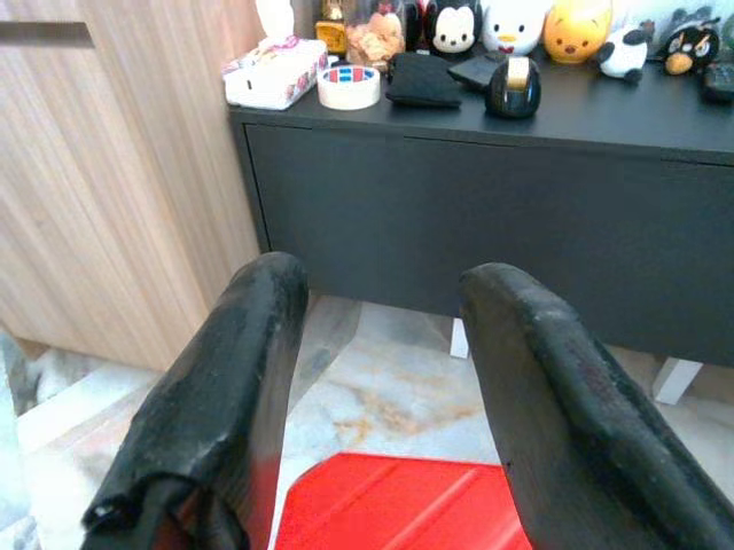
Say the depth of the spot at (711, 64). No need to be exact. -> Around 69 centimetres.
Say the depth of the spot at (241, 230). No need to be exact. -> Around 77 centimetres.
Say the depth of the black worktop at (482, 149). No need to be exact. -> Around 60 centimetres.
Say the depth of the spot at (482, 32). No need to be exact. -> Around 82 centimetres.
